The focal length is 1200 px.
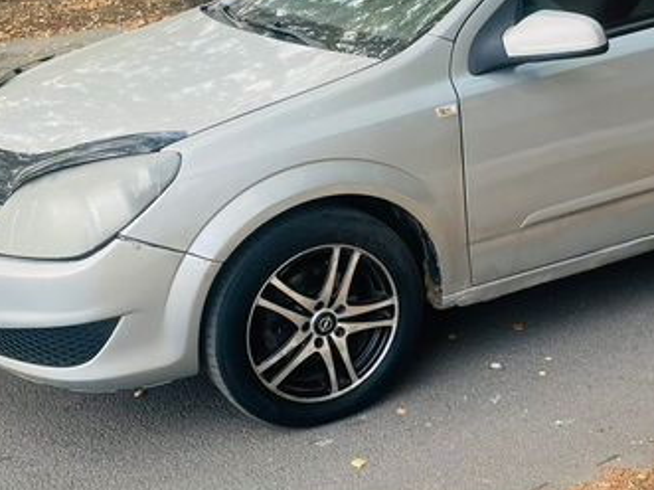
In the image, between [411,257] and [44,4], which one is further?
[44,4]

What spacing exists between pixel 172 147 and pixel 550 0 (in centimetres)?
145

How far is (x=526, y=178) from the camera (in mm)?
4182

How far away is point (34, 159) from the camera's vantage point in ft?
12.8

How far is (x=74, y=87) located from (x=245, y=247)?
1.02 m

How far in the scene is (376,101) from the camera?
395cm

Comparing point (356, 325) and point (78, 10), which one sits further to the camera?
point (78, 10)

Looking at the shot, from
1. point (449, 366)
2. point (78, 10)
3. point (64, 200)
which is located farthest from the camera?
point (78, 10)

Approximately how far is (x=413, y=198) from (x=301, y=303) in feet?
1.69

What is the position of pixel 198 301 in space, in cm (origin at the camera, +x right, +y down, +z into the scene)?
(-40, 17, 378)

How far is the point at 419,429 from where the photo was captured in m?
4.05

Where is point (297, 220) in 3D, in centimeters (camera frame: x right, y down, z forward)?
(-9, -8, 388)

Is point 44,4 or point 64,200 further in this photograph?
point 44,4

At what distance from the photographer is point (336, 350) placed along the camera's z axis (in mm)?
4059

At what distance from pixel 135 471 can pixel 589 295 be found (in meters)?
2.08

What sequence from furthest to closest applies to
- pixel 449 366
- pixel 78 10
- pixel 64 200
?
pixel 78 10, pixel 449 366, pixel 64 200

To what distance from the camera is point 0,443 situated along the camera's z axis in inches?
164

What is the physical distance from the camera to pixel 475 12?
161 inches

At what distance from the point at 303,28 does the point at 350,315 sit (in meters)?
1.15

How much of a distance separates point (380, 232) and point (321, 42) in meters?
0.77

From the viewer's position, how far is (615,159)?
433 centimetres

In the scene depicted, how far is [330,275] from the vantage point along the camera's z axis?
13.1ft

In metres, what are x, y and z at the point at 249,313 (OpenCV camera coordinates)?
(-0.24, 0.22, 3.87)
